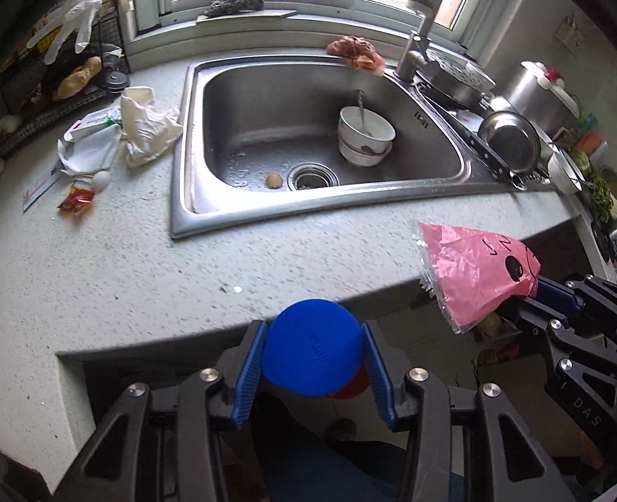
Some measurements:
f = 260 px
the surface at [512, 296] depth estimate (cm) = 9.7
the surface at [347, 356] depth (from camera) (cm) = 9.6
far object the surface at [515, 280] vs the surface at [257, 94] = surface at [257, 94]
